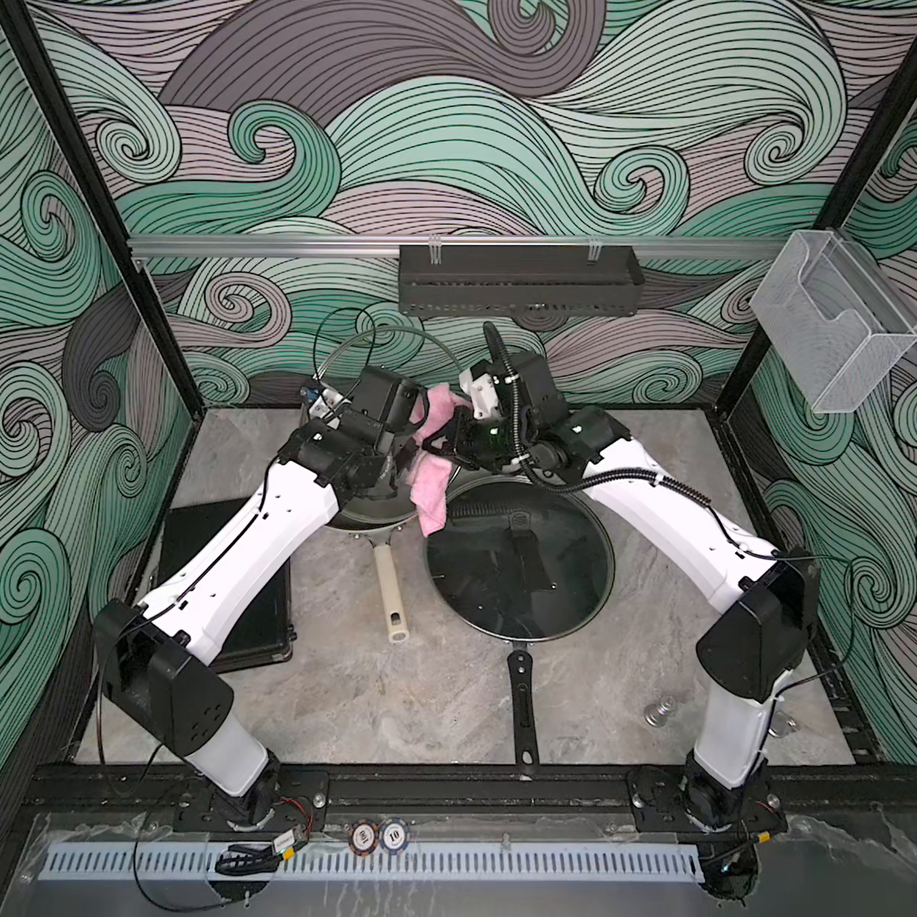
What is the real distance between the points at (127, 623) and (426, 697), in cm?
52.8
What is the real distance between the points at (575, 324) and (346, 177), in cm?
51.5
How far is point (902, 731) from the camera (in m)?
0.810
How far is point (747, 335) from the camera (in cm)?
113.5
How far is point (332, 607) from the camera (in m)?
0.937
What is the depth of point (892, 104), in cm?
79.7
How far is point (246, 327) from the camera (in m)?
1.133
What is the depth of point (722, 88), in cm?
80.8
